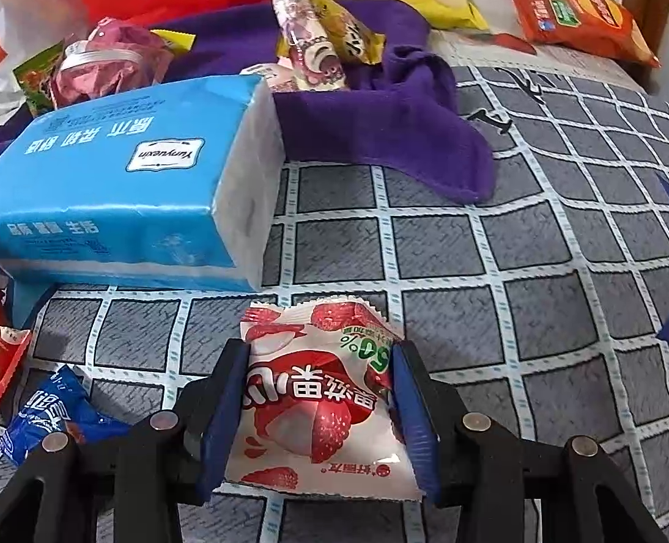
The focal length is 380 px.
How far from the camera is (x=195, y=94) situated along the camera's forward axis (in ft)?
0.445

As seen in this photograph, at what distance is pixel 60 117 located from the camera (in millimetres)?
144

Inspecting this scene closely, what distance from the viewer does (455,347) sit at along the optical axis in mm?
132

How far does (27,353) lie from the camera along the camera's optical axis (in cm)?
13.6

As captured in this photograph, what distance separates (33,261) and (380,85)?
225 mm

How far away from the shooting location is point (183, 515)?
0.316ft

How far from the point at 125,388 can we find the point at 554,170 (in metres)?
0.232

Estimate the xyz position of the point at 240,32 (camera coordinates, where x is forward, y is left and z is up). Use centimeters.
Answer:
(29.9, 8.8, 22.7)

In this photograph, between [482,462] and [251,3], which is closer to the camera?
[482,462]

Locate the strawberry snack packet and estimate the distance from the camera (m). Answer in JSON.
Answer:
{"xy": [320, 407], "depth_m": 0.097}

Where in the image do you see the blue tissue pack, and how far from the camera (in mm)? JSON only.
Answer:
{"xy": [130, 187], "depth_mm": 110}

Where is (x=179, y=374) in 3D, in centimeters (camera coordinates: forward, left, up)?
(13.2, 5.9, -4.0)

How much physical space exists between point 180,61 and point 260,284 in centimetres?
26.6

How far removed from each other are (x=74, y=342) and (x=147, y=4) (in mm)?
353

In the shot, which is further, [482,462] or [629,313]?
[629,313]

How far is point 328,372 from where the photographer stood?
0.339ft

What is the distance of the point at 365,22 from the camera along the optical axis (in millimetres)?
282

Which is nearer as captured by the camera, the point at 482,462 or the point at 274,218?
the point at 482,462

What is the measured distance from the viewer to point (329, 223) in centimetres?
16.8
